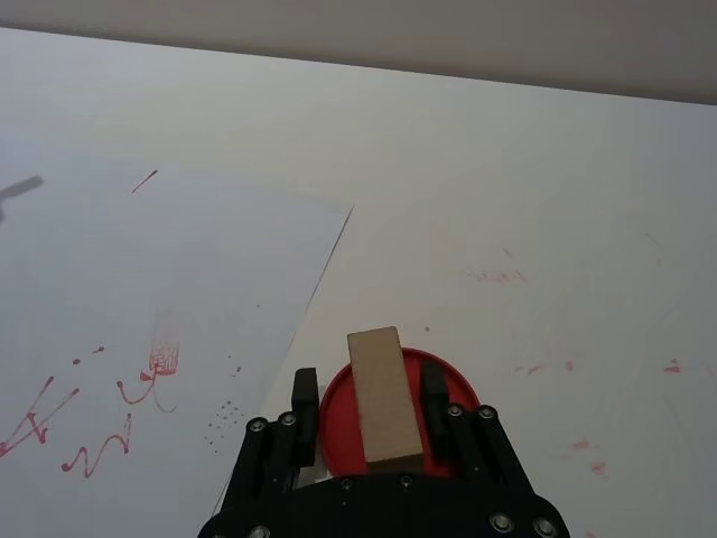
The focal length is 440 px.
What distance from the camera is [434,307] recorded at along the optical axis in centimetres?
21.2

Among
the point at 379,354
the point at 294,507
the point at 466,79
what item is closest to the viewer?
the point at 294,507

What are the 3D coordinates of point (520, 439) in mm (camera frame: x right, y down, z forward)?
(64, 67, 171)

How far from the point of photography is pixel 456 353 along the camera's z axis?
0.196m

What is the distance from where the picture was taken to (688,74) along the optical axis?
0.298 meters

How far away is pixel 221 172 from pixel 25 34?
0.282 metres

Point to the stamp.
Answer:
(383, 397)

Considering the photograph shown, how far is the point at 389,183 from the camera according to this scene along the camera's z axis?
274mm

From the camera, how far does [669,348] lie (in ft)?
0.641

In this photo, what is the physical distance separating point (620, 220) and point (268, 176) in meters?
0.210

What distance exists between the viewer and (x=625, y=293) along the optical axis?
215 mm

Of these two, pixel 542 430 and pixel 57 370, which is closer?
pixel 542 430

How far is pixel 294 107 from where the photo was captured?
0.322 meters

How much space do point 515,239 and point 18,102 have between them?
37.6 cm

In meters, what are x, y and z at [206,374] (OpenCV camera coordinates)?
(-0.066, 0.046, 0.192)

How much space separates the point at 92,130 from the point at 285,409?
0.850ft

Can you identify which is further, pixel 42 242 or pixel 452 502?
pixel 42 242

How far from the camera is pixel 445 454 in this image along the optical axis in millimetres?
144
